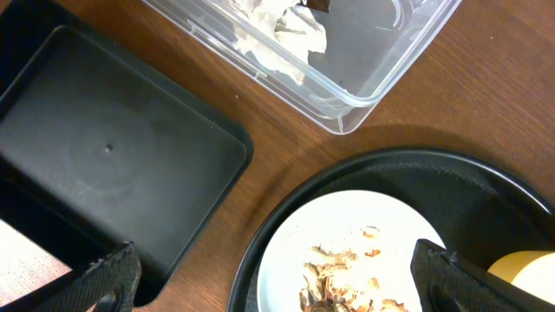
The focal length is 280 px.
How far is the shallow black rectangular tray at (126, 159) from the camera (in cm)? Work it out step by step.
Physical size ≈ 19.6 cm
Edges: (27, 235), (142, 62)
Size in pixels = √((142 - 27)² + (235 - 62)²) = 208 px
Distance = focal length · physical size / size in pixels = 280 · 19.6 / 208 = 26.4 cm
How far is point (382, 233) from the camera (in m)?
0.280
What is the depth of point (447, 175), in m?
0.293
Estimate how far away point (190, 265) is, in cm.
28.6
